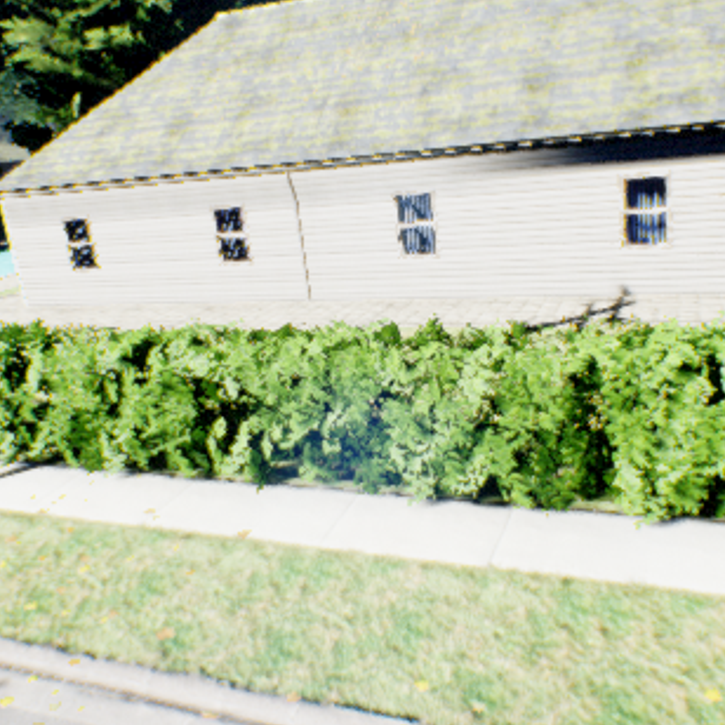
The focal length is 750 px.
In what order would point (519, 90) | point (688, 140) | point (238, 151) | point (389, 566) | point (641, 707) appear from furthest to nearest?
point (238, 151)
point (519, 90)
point (688, 140)
point (389, 566)
point (641, 707)

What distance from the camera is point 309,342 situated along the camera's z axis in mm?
9338

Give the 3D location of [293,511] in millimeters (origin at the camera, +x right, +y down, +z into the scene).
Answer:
(-760, 1627, 8542)

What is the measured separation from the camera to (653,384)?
697 centimetres

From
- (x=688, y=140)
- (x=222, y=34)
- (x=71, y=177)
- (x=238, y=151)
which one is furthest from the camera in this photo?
(x=222, y=34)

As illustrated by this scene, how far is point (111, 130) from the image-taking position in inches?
834

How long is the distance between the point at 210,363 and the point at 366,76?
1194 cm

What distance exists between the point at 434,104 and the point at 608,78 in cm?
387

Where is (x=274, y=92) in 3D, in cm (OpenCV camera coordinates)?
(-231, -715, 1946)

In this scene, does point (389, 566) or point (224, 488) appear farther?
point (224, 488)

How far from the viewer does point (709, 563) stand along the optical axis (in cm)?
669

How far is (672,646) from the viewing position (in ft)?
19.0

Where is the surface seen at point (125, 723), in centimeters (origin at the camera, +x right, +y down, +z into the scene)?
(-179, 272, 598)

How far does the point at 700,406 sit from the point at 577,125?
9773 millimetres

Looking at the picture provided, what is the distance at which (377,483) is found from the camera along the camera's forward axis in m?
8.56

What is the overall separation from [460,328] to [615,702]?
1015 centimetres

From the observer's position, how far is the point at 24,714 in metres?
6.22

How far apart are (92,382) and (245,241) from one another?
1025 cm

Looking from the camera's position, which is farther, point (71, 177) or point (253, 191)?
point (71, 177)

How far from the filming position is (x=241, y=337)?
31.9 ft

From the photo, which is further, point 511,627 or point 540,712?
point 511,627

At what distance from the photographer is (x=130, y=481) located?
985 centimetres

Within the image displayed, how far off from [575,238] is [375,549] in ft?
34.3
